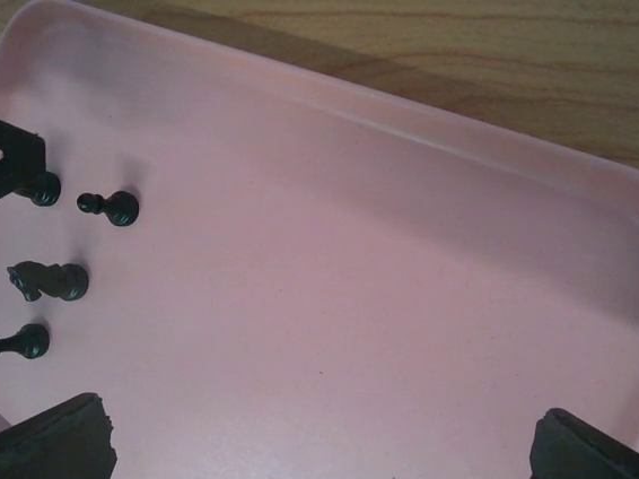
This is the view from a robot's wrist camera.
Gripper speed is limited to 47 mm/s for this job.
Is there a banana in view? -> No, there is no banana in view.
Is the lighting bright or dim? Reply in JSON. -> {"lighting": "somewhat dim, with soft shadows"}
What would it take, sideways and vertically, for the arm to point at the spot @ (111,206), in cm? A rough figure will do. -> left 9, up 2
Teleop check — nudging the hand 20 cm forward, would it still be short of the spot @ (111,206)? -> no
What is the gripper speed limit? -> The gripper speed limit is 47 mm/s.
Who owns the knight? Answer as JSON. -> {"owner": null, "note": "can't tell from the photo"}
